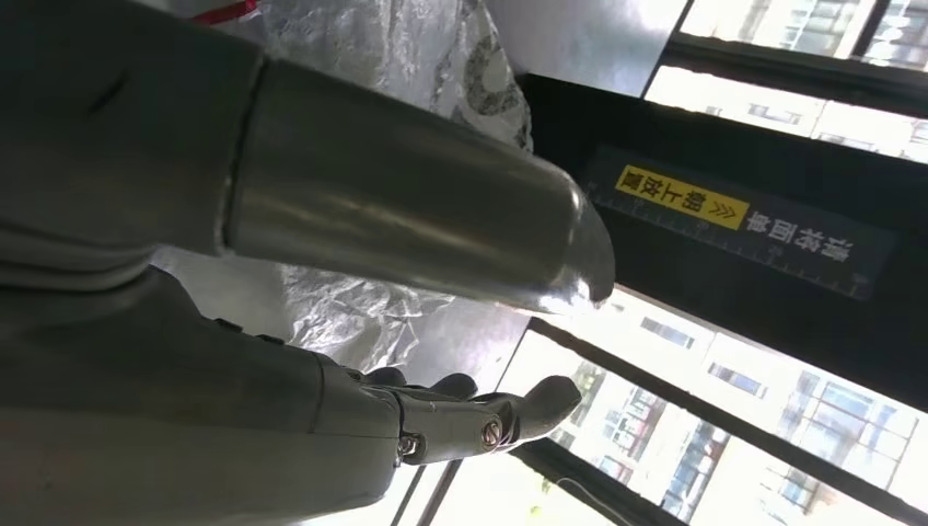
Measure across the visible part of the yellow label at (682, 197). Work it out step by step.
Real size ≈ 8.3 cm
Opposite edges: (620, 177), (743, 217)
Size in pixels = sqrt((743 - 620)^2 + (217 - 177)^2) = 129 px
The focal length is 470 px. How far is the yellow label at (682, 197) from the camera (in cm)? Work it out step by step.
Distance = focal length * real size / size in pixels = 470 * 8.3 / 129 = 30.2 cm
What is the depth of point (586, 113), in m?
0.355
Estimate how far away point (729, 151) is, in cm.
31.0
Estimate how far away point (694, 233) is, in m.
0.309
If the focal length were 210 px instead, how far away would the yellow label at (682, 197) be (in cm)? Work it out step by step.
Distance = focal length * real size / size in pixels = 210 * 8.3 / 129 = 13.5 cm
